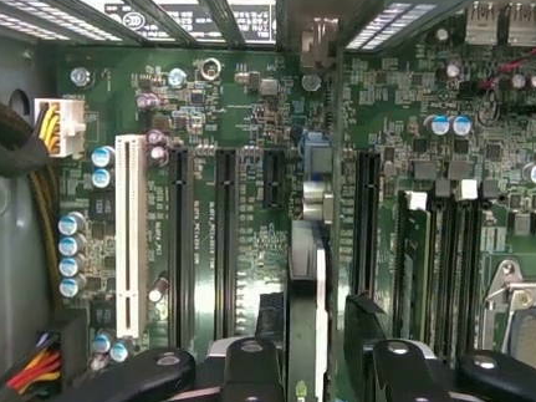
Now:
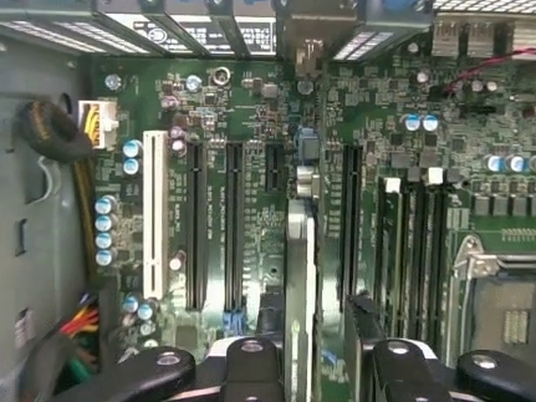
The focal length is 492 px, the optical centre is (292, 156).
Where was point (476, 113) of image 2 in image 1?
[517, 114]
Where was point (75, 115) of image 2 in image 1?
[31, 116]
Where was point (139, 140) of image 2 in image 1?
[111, 146]
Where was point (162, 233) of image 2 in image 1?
[139, 258]
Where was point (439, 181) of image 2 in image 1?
[473, 195]
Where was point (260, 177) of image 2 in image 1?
[257, 190]
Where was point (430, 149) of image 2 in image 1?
[461, 157]
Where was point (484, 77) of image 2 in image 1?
[525, 71]
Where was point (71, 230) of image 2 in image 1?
[29, 255]
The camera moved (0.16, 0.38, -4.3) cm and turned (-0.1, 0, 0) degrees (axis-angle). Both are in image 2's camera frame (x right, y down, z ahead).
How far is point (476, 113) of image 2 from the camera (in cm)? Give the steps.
Match in image 1: (517, 114)
Lens distortion: small
With the camera's turn undone = (517, 114) rotated by (0.1, 0, 0) degrees = (517, 113)
Parallax in x = 517 - 476 = 41 px
Pixels from centre = 517 - 292 = 225 px
Depth = (focal length * move right - pixels from centre * move ahead) / parallax = (492 * 0.16 - 225 * (-4.3)) / 41 = (78.72 - (-967.5)) / 41 = 1046.22 / 41 = 25.5 cm
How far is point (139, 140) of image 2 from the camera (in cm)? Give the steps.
Match in image 1: (111, 146)
Lens distortion: small
With the camera's turn undone = (111, 146) rotated by (0.1, 0, 0) degrees = (111, 145)
Parallax in x = 111 - 139 = -28 px
Pixels from centre = 111 - 292 = -181 px
Depth = (focal length * move right - pixels from centre * move ahead) / parallax = (492 * 0.16 - (-181) * (-4.3)) / (-28) = (78.72 - 778.3) / (-28) = -699.58 / (-28) = 25.0 cm
